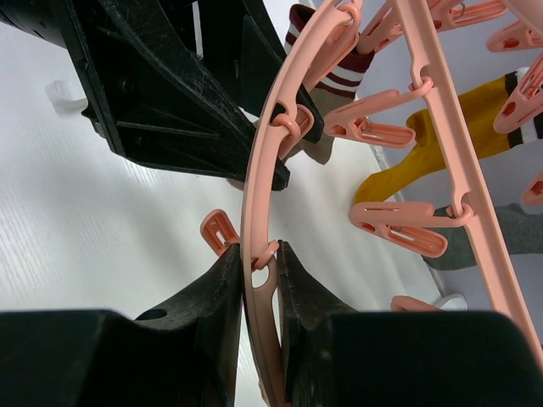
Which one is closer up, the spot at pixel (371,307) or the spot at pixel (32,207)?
the spot at pixel (32,207)

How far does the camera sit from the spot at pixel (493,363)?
3.1 cm

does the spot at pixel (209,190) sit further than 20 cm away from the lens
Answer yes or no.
yes

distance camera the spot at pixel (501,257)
13.8 cm

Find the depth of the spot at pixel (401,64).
46.4 cm

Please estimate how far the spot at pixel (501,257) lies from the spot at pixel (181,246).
36.9 cm

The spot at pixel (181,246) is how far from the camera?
43.6 cm

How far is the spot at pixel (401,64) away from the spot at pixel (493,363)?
50.8 cm

